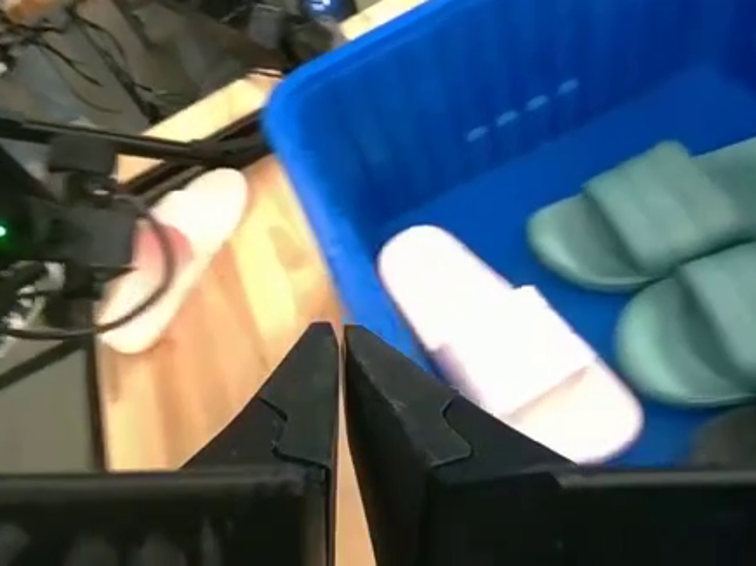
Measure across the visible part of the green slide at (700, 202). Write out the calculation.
Actual size ≈ 8.6 cm
Endpoints: (679, 144), (717, 249)
Size in pixels = √((717 − 679)² + (249 − 144)²) = 112 px
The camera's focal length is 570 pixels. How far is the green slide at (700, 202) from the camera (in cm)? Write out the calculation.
Distance from the camera = focal length × actual size / size in pixels = 570 × 8.6 / 112 = 43.8 cm
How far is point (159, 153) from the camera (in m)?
0.68
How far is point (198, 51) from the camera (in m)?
2.32
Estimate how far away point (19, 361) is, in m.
1.92
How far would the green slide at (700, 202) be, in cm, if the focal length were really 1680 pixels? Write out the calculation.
Distance from the camera = focal length × actual size / size in pixels = 1680 × 8.6 / 112 = 129.0 cm
